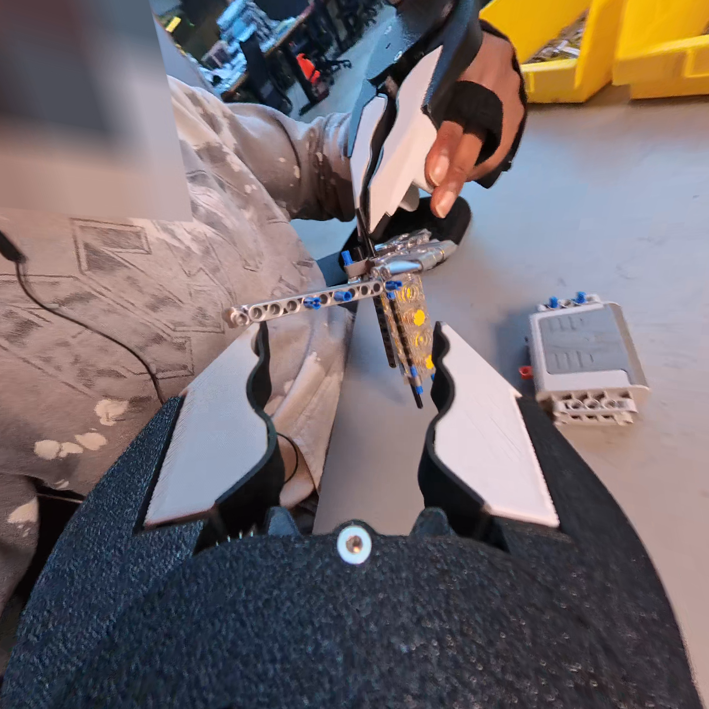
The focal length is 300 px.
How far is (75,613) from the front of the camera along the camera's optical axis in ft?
0.154

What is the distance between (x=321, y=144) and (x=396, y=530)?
0.445 meters

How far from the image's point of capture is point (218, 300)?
27.1 cm

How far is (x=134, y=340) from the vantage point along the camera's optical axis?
214 mm

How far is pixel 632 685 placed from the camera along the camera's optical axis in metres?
0.040

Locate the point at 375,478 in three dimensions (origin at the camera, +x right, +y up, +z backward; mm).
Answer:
(18, -104, -249)

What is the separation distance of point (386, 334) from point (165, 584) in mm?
160

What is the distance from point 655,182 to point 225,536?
40.6cm

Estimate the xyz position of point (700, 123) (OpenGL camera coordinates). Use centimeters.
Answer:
(31.9, 21.3, -27.4)

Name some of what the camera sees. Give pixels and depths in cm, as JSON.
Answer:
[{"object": "grey battery box", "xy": [586, 360], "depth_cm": 18.8}, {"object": "long beam", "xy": [307, 302], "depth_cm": 14.5}]

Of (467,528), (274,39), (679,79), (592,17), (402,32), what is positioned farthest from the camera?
(274,39)

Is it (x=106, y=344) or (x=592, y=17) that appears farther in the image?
(x=592, y=17)

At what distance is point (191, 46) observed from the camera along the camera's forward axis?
3.747 metres

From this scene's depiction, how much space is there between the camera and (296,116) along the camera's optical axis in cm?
433.7

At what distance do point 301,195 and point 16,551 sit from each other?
17.00 inches

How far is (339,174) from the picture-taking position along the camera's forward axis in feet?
1.280

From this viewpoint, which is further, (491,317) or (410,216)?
(410,216)

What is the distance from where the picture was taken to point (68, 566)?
2.05 inches
